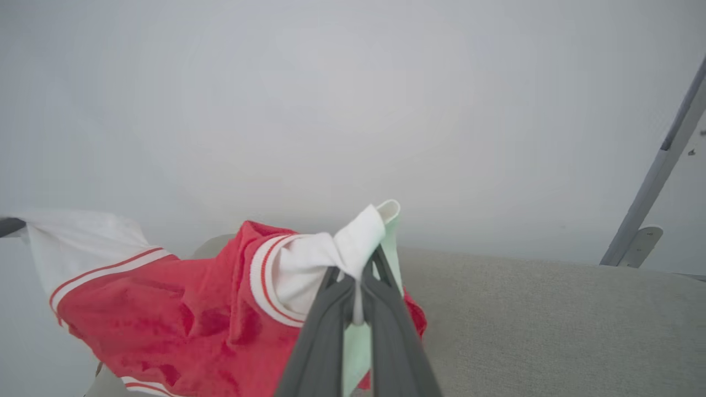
Where along the depth axis is the spot at pixel (533, 372), counting from the camera?
(A) 0.17m
(B) 0.33m
(B)
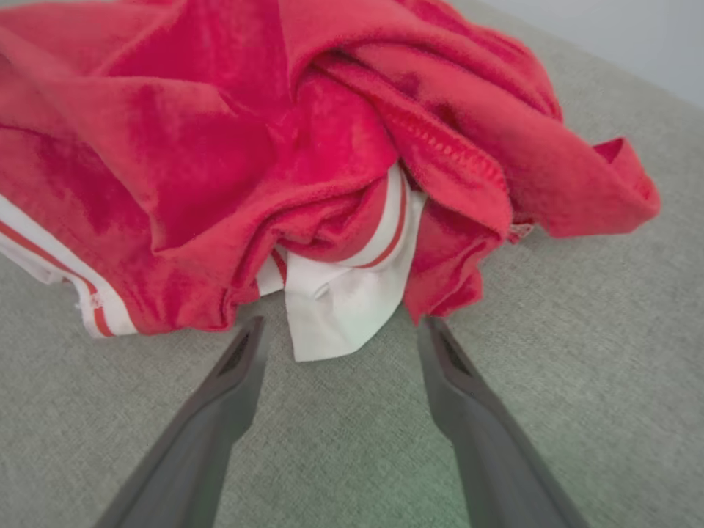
Where along the depth axis is the spot at pixel (351, 42), counting from the camera?
(A) 0.10m
(B) 0.05m
(A)
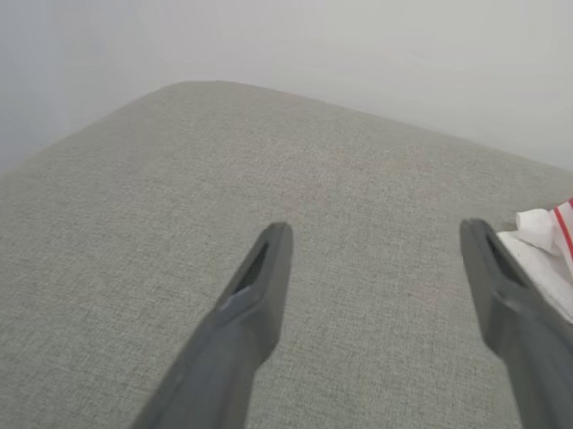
Where along the depth axis is the spot at pixel (40, 29), counting from the camera?
(A) 0.25m
(B) 0.14m
(C) 0.81m
(D) 0.45m
(C)
